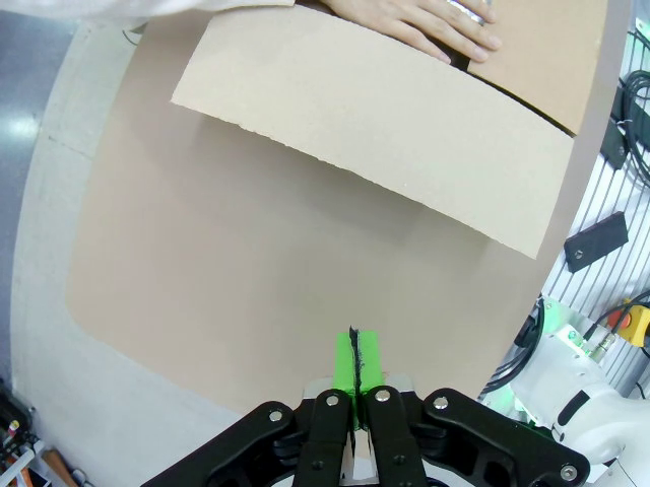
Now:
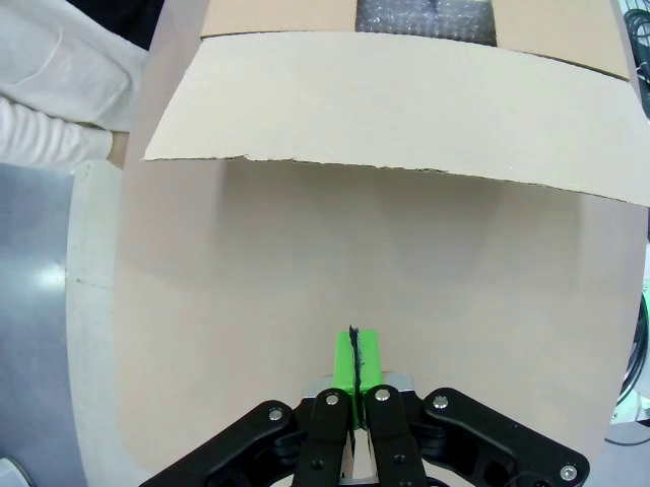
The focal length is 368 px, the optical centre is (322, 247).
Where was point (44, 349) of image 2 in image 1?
[0, 199]
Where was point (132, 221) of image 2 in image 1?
[120, 100]
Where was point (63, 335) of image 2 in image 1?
[21, 188]
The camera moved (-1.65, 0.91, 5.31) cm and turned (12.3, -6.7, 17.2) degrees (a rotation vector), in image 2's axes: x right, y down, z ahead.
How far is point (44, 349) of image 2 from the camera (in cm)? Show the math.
In image 1: (0, 199)
Lens distortion: too large to triangulate
Depth by eye ≈ 144.3 cm
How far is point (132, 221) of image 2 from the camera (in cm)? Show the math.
In image 1: (120, 100)
Lens distortion: too large to triangulate
Depth by eye ≈ 38.5 cm
